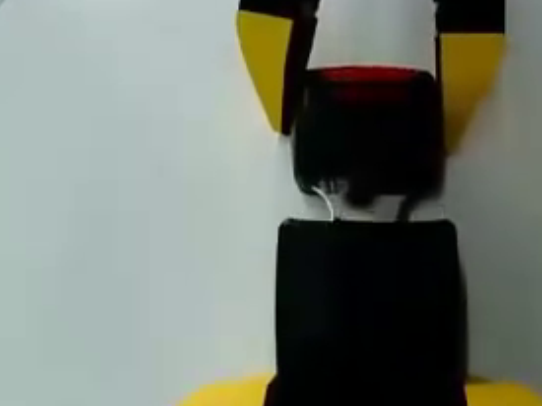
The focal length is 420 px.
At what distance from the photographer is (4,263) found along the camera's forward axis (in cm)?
16.9

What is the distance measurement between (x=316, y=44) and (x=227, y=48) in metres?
0.04

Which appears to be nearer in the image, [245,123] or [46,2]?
[245,123]

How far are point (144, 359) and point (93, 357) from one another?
24mm

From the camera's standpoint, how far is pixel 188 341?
0.14 metres

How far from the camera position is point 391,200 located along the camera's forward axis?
14.0 centimetres

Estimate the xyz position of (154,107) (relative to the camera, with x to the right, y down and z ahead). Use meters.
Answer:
(-0.053, -0.041, 0.180)

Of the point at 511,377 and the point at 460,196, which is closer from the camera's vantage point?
the point at 511,377

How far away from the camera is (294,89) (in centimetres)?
14.9

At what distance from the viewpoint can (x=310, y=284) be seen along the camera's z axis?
0.353 ft

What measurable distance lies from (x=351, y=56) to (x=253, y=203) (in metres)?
0.08

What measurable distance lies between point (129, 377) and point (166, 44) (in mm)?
151

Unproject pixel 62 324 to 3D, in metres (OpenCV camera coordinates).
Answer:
(-0.088, 0.049, 0.152)

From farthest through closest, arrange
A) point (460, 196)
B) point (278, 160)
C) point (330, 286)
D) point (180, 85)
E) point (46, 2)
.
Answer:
point (46, 2) → point (180, 85) → point (278, 160) → point (460, 196) → point (330, 286)

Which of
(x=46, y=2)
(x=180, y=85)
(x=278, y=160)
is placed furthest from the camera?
(x=46, y=2)

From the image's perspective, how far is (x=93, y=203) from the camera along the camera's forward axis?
168 mm

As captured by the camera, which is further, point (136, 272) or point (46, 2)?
point (46, 2)

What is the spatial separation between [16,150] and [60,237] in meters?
0.07

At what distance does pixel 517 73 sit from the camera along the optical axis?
0.15m

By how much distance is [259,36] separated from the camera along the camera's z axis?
0.443 ft

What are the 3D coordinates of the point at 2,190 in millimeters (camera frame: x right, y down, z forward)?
(-141, -4, 185)

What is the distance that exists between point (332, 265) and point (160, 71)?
130 millimetres

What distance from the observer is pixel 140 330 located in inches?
5.67
